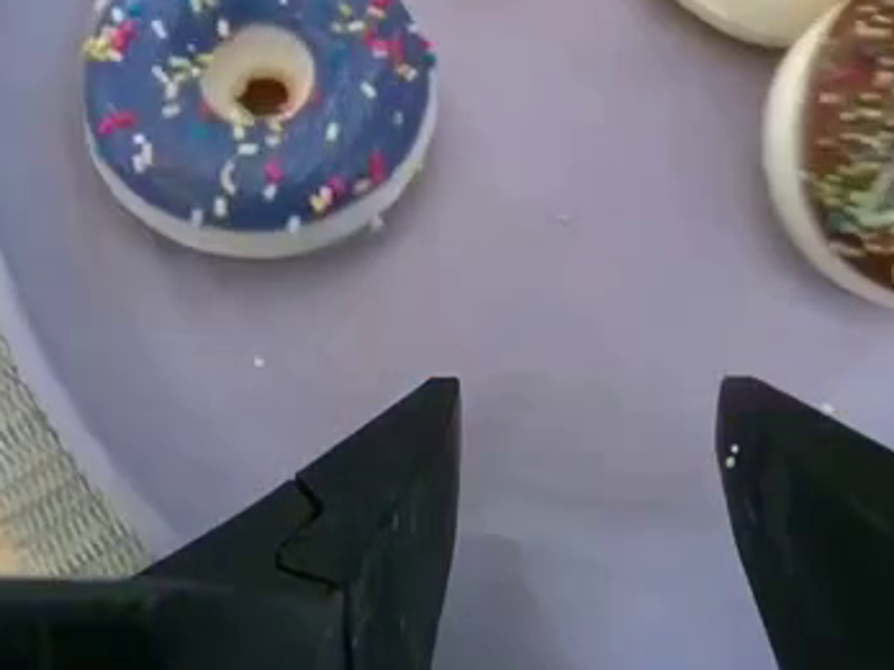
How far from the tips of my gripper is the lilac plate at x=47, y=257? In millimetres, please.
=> 68
